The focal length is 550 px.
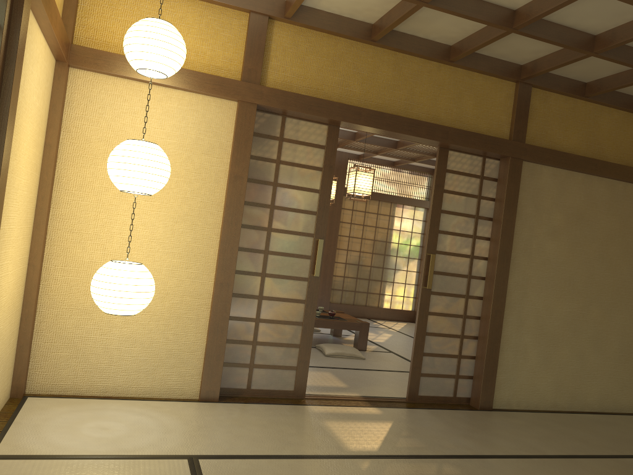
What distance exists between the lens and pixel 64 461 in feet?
9.00

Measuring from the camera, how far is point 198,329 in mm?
4050

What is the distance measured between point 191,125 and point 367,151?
5.60 metres

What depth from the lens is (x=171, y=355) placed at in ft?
13.1

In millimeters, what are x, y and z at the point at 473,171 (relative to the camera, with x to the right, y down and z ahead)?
(1410, -595, 4912)

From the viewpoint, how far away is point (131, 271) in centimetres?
313

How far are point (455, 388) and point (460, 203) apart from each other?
165cm

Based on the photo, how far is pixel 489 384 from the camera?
4810 millimetres

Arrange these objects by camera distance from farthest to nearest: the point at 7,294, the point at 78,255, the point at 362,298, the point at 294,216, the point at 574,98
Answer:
the point at 362,298 → the point at 574,98 → the point at 294,216 → the point at 78,255 → the point at 7,294

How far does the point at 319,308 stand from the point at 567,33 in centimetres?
465

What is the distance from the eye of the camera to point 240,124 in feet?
13.3

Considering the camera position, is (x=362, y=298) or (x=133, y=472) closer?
(x=133, y=472)

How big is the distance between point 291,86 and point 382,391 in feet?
9.11

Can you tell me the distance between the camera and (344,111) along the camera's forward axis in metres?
4.29

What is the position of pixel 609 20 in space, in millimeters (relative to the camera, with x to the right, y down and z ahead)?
(2020, -1499, 3783)

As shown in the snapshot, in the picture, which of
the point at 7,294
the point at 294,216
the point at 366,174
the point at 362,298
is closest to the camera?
the point at 7,294

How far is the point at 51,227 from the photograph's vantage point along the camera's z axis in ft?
12.2

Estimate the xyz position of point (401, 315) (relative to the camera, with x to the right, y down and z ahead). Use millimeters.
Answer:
(1628, 1486, 10498)

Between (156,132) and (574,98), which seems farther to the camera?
(574,98)

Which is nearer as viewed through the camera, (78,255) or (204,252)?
(78,255)

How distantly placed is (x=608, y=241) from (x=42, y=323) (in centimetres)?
493

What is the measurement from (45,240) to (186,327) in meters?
1.13

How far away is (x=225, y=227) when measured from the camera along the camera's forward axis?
405 centimetres
